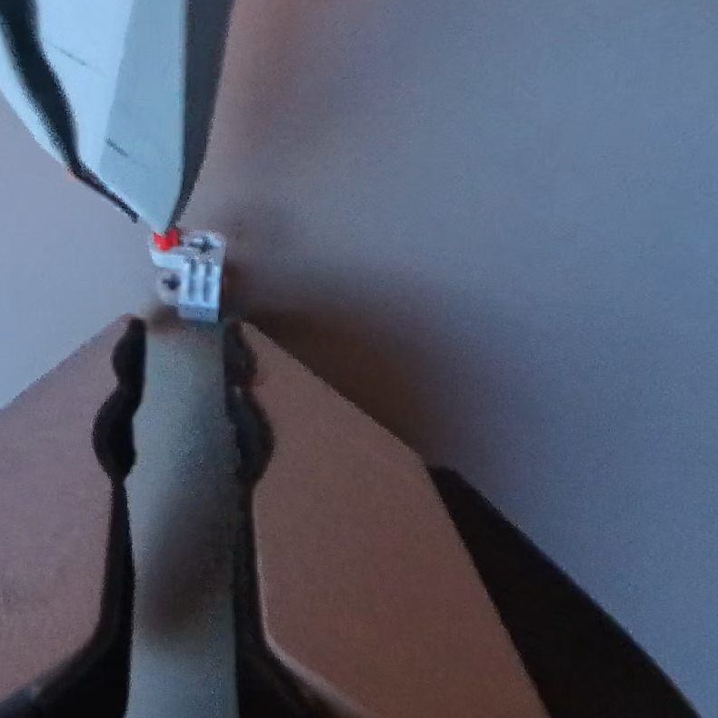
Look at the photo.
Of pixel <106, 187> and pixel <209, 173>, the one with the larger depth is pixel <209, 173>.
The camera sees pixel <58, 563> at a depth of 74 mm.
Going straight from pixel <349, 656> to pixel <403, 473> covers 30 mm.
Between pixel <564, 97> and pixel <157, 16>, the one closer to the camera is pixel <157, 16>.
Taking depth into account, pixel <58, 563> and pixel <157, 16> are 63 mm apart.
A straight line from pixel <209, 173> to pixel <106, 187> would be 43 mm long.
Seen from the camera, pixel <349, 656> lies at a depth of 71 mm.
